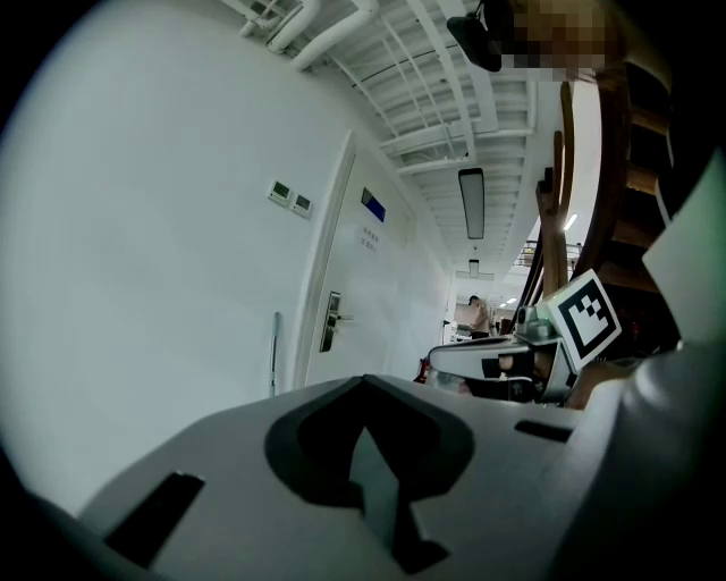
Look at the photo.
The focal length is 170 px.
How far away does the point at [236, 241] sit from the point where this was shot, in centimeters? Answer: Measured from the camera, the point at [236, 241] is 51.2 centimeters away.
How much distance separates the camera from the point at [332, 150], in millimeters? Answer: Measured from the camera, the point at [332, 150] is 779 millimeters away.
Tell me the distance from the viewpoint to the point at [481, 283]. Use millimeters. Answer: The depth of the point at [481, 283] is 4468 millimeters.
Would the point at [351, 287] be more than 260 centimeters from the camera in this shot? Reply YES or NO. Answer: NO
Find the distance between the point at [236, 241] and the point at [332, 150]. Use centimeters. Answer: In the real scene, the point at [236, 241] and the point at [332, 150] are separated by 71.3 centimeters, point to point.
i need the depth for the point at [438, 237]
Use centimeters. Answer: The depth of the point at [438, 237] is 265.5 centimeters.
